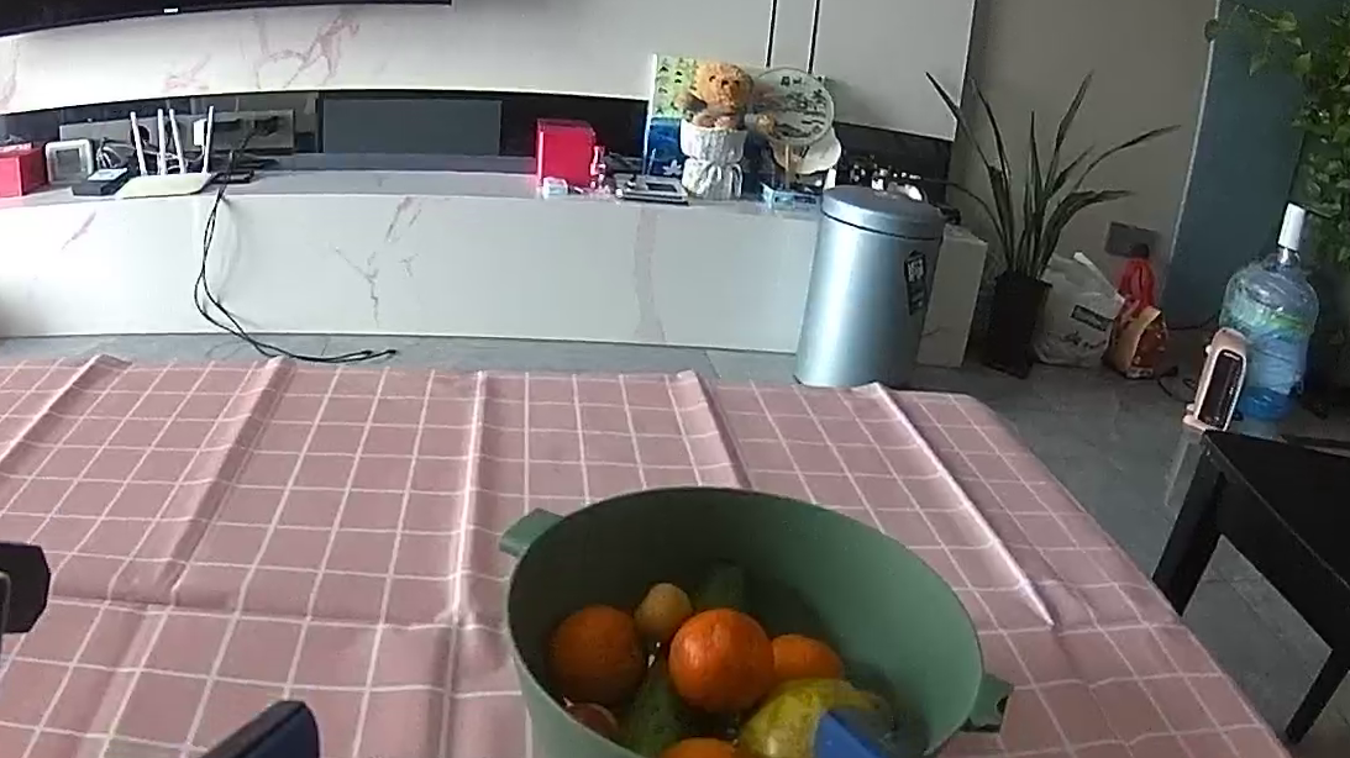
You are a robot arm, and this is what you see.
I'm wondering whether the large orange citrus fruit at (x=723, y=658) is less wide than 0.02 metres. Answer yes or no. no
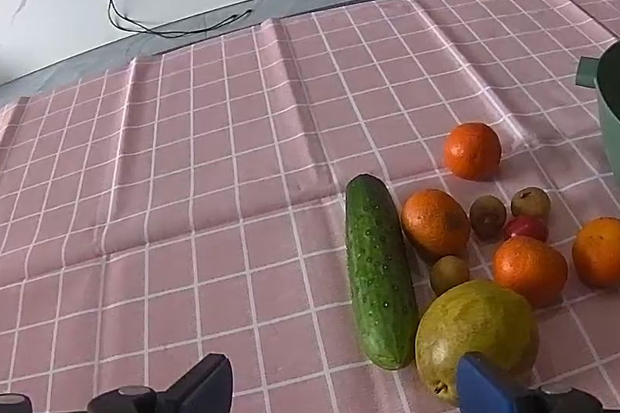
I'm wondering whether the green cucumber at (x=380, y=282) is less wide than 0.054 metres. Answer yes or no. yes
